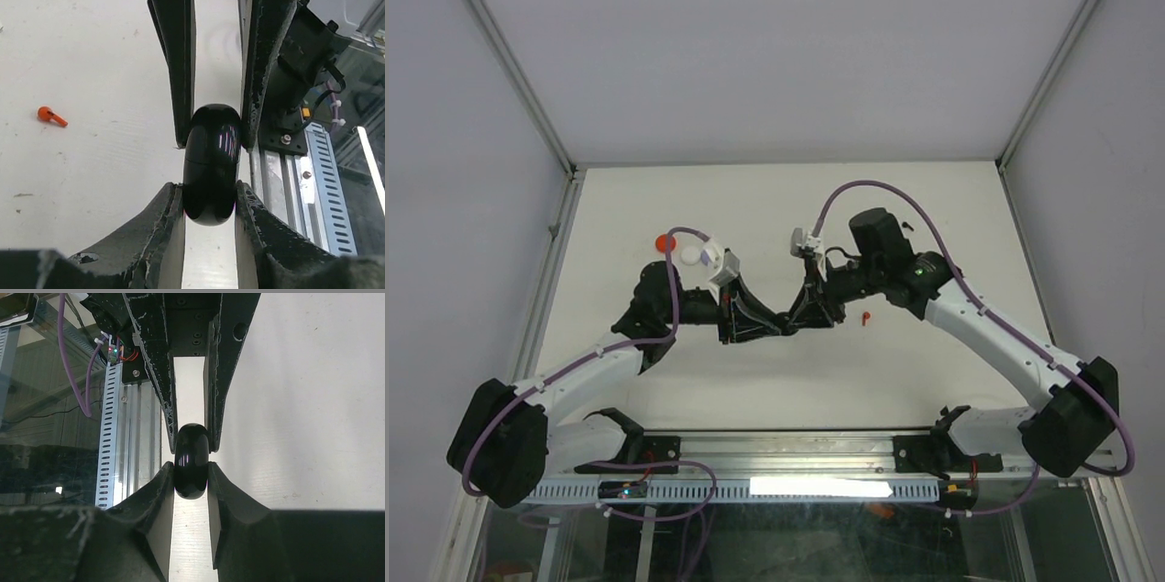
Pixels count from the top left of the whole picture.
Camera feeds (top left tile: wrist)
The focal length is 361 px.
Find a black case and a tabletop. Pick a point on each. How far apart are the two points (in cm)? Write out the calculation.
Black case: at (212, 153), depth ≈ 12.9 cm
Tabletop: at (62, 43), depth ≈ 46.0 cm
Offset in the image plane ≈ 23.3 cm
Depth offset = 46.0 - 12.9 = 33.1 cm
Total distance = sqrt(offset in the image plane^2 + depth offset^2) = sqrt(23.3^2 + 33.1^2) = 40.5 cm
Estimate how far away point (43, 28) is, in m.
0.465
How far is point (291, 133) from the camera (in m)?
0.492
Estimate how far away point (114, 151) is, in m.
0.391
